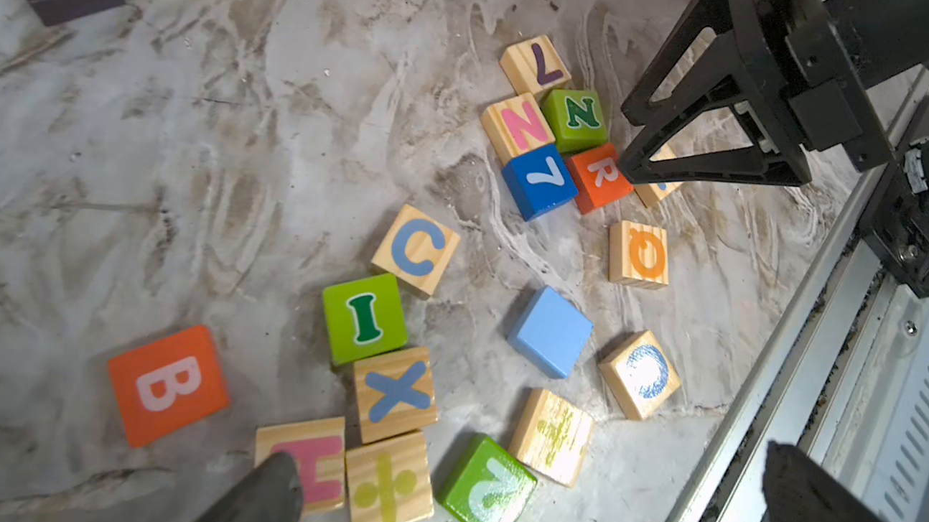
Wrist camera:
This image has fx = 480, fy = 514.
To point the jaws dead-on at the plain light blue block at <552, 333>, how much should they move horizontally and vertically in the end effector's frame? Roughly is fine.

The gripper should go 1cm to the right and 7cm down.

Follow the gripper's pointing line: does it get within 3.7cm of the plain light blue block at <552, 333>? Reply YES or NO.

NO

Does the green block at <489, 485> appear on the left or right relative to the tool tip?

Should be left.

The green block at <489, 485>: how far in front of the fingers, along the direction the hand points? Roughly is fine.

Still 6cm.

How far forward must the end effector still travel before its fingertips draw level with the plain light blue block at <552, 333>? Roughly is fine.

About 11cm along the axis.

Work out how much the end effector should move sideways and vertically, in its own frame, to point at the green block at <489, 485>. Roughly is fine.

To center the green block at <489, 485> on the tool axis, the gripper moves 2cm to the left and 10cm down.

